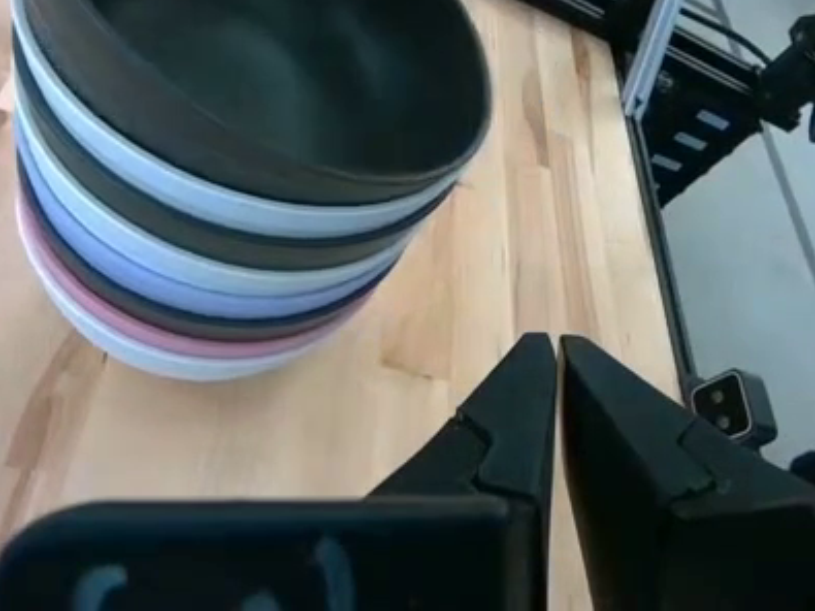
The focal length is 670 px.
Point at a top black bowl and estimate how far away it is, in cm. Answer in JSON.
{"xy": [252, 29], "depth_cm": 25.9}
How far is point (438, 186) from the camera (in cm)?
19.8
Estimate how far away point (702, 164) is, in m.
0.86
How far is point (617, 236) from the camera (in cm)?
54.7
